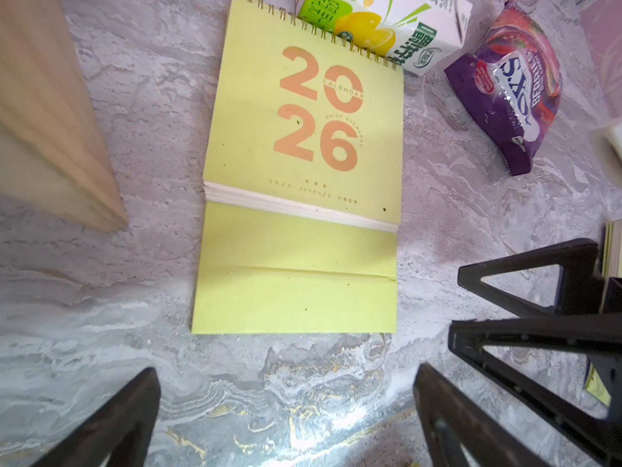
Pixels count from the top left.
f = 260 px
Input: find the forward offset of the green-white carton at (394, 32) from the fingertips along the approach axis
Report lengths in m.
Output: roughly 0.187 meters
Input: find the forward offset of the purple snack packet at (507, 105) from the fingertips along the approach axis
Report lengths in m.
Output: roughly 0.214 meters
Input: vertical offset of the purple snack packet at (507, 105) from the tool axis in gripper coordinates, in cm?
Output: up by 7.4 centimeters
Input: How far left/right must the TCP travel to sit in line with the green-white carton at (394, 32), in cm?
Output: right by 8.4 centimeters
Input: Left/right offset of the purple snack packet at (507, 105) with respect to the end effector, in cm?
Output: right by 21.3 centimeters
